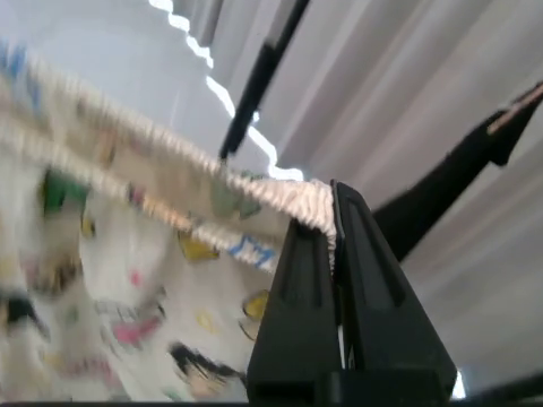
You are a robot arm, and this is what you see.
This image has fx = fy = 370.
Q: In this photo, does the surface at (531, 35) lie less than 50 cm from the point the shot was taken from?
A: no
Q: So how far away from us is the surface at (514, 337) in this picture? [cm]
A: 100.6
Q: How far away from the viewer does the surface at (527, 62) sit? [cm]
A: 84.0
